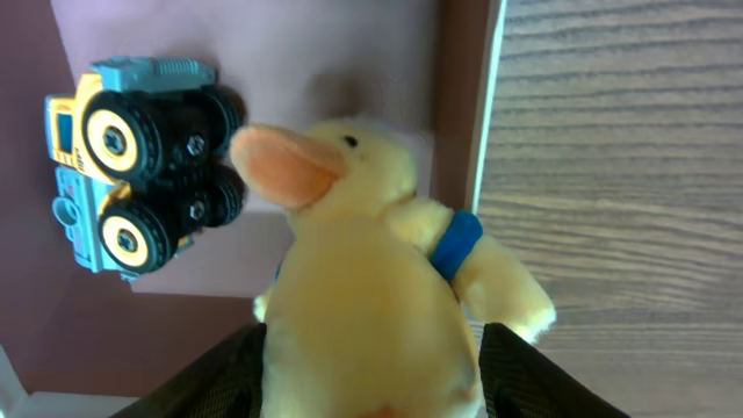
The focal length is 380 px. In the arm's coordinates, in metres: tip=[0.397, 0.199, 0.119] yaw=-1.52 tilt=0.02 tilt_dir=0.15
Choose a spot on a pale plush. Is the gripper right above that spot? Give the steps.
Pale plush: at (369, 348)
Where the gripper would land: (367, 345)
Gap right in the image ≈ 0.001 m
Gap up in the image ≈ 0.004 m
Image right, in the arm's axes = (cos(yaw), sin(yaw)) = (cos(-1.52), sin(-1.52)) = (0.051, -0.999)
Image up, in the arm's axes = (-sin(yaw), cos(yaw)) = (0.999, 0.051)
Move = gap right * image right + gap up * image up = 0.001 * (0.051, -0.999) + 0.004 * (0.999, 0.051) = (0.004, -0.001) m
New position = tip + move = (0.397, 0.199) + (0.004, -0.001) = (0.401, 0.198) m
Distance to move = sqrt(0.004^2 + (-0.001)^2) = 0.004 m
Lined up (within 0.02 m)? 0.004 < 0.02, so yes
